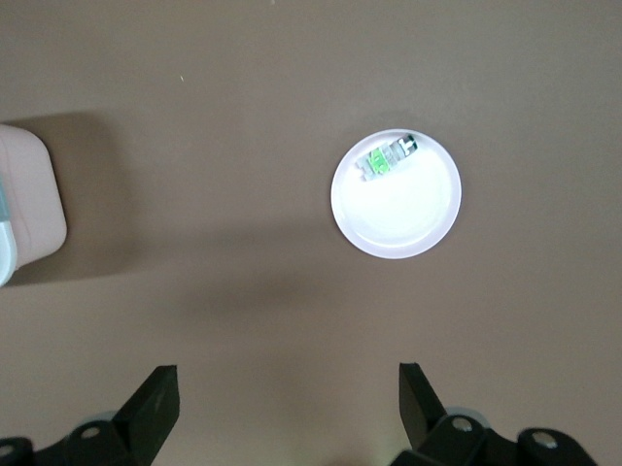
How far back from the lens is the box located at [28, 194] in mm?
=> 512
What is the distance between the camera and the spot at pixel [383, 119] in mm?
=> 533
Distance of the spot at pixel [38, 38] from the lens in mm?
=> 543
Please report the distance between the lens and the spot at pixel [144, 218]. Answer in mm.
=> 584
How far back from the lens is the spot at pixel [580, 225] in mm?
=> 541
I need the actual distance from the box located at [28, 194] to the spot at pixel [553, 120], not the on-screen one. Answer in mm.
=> 731
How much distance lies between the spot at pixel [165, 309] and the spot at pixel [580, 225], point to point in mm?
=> 647
